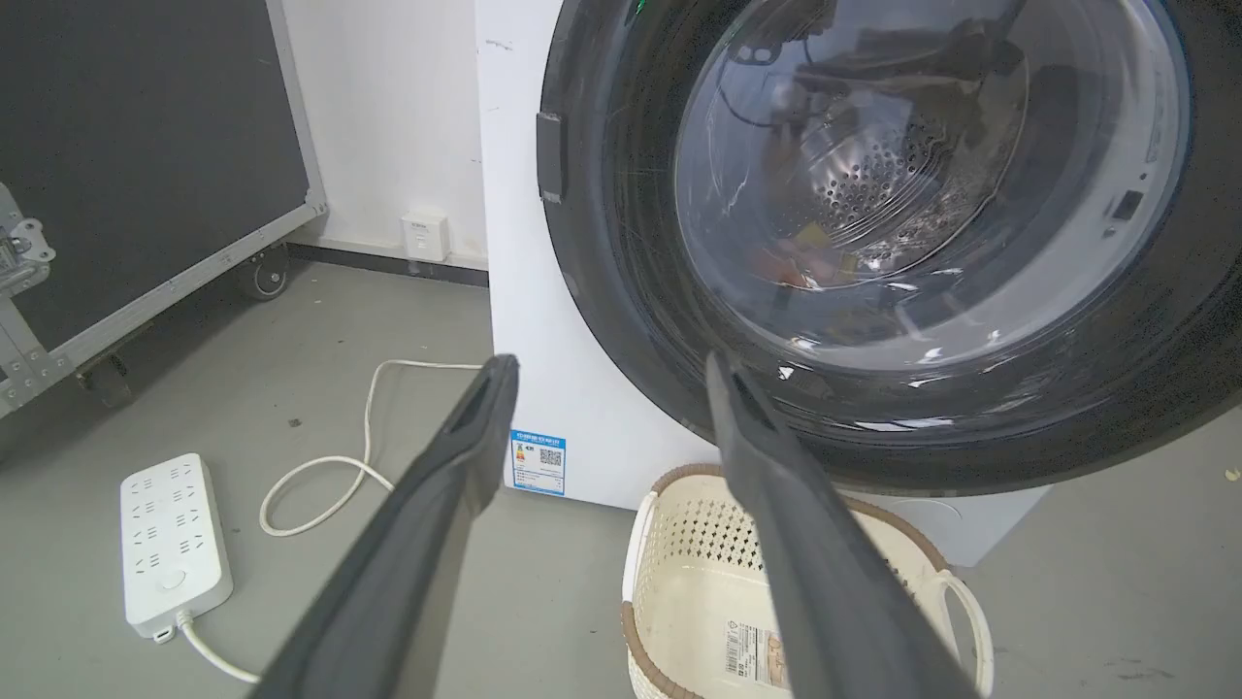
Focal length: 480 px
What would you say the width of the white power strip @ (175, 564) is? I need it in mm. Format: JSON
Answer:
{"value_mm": 107}
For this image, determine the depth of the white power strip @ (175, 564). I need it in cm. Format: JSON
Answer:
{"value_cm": 51}
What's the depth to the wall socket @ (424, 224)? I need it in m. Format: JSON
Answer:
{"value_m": 1.03}
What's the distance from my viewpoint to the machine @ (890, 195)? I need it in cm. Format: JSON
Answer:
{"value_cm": 39}
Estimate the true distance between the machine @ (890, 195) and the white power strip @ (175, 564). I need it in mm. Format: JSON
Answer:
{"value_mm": 822}
